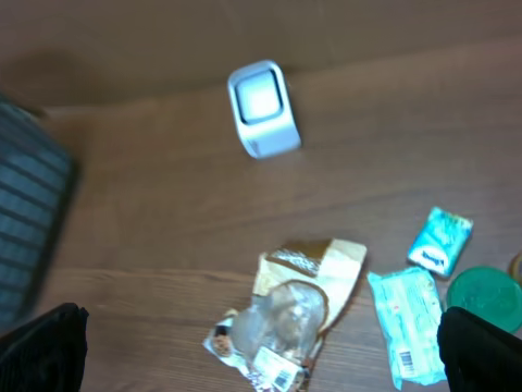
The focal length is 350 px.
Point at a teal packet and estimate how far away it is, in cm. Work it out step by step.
Position in the image: (444, 234)
Endpoints: (427, 267), (453, 215)
Size in pixels = √((453 - 427)² + (267 - 215)²) = 58 px
Real size ≈ 7.2 cm
Distance from the camera = focal length · real size / size in pixels = 350 · 7.2 / 58 = 43.4 cm
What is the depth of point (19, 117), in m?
0.588
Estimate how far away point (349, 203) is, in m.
0.509
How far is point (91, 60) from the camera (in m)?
0.707
